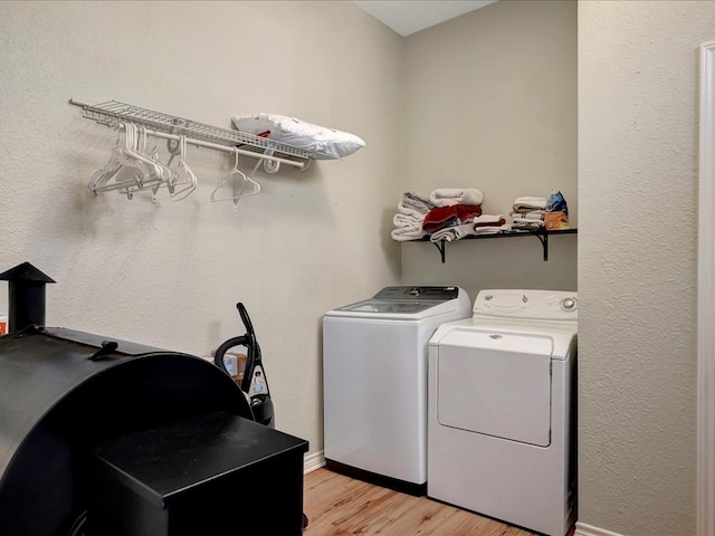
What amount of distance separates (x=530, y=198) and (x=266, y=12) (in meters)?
1.79

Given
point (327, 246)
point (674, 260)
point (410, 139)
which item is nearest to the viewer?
point (674, 260)

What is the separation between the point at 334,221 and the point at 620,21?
5.77 feet

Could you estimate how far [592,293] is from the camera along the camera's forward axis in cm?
213

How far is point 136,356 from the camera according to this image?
1126mm

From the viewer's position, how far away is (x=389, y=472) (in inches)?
103

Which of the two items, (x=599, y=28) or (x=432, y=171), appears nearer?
(x=599, y=28)

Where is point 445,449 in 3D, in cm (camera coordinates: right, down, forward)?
(44, 92, 246)

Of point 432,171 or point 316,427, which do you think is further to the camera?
point 432,171

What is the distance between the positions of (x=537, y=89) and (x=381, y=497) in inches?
100

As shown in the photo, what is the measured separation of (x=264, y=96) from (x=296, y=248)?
0.84 metres

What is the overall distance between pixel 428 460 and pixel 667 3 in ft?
7.60

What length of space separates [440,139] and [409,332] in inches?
60.8

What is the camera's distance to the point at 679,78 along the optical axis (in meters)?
1.92

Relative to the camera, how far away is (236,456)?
98cm

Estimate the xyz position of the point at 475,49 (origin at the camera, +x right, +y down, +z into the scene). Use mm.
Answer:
(790, -1463, 3250)

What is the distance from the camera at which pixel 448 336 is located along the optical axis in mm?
2504

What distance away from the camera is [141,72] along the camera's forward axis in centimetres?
209

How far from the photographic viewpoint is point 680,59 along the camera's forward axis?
1915 mm

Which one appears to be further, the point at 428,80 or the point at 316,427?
the point at 428,80

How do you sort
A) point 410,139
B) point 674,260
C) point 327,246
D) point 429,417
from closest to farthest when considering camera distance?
1. point 674,260
2. point 429,417
3. point 327,246
4. point 410,139

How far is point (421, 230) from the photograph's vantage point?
120 inches

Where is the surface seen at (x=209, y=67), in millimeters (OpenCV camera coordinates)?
(-716, -971, 2348)
